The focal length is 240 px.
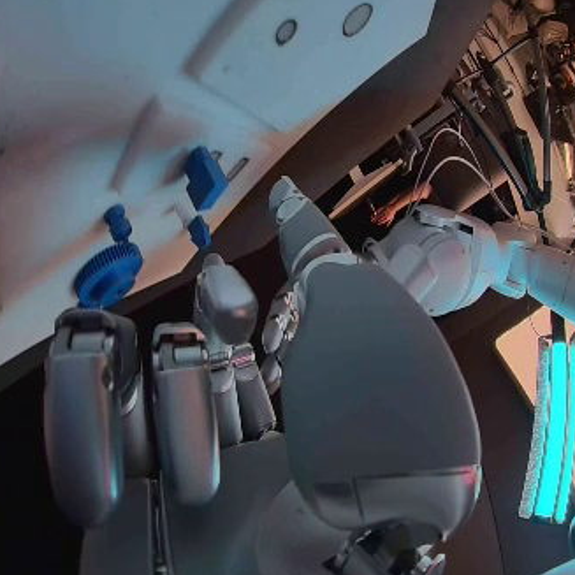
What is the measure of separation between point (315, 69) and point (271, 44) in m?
0.049

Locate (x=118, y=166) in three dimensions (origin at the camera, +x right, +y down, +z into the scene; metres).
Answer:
(-0.085, -0.050, 0.096)

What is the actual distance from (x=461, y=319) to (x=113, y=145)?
2989mm

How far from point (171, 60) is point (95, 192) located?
6.8 centimetres

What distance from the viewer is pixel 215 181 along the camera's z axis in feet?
0.390

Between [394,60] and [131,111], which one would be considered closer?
[131,111]

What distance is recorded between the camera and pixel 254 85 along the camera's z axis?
10.8 centimetres

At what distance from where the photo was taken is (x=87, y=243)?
120mm

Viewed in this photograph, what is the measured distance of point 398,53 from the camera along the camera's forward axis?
0.550 feet

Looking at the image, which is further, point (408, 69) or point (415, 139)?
point (415, 139)

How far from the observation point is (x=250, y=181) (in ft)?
0.781

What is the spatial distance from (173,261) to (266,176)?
5.54 inches

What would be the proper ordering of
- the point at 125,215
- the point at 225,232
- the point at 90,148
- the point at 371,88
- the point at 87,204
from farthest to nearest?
the point at 225,232
the point at 371,88
the point at 125,215
the point at 87,204
the point at 90,148

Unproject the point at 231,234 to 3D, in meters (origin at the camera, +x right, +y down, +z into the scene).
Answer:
(-0.090, -0.068, 0.372)

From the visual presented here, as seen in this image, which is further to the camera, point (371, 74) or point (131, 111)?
point (371, 74)

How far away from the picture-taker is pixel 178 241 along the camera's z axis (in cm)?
23.6

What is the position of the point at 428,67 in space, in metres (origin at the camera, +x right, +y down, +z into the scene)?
(0.191, -0.239, 0.238)

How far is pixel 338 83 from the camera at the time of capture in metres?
0.159

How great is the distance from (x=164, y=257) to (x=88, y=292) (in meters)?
0.104

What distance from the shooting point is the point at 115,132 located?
3.15 inches

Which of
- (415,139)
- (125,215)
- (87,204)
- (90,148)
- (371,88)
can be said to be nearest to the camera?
(90,148)

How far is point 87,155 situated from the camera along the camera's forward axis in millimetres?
76
